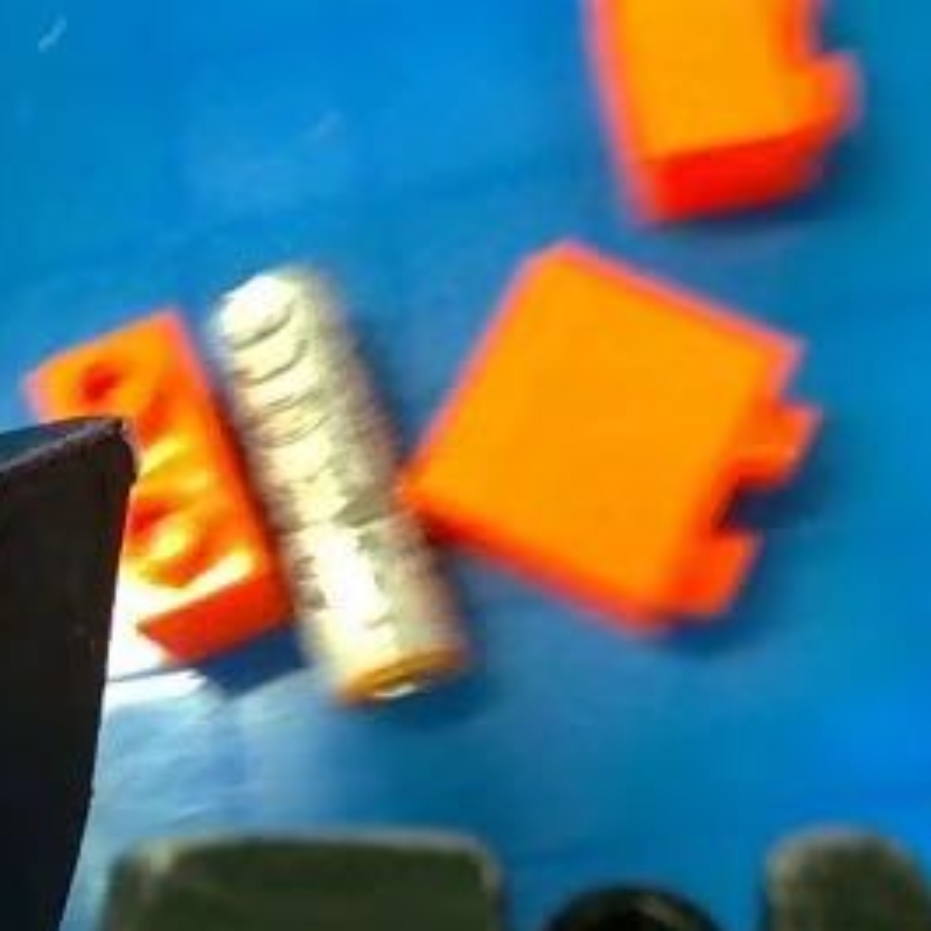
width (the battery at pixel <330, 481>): 1.6 centimetres.
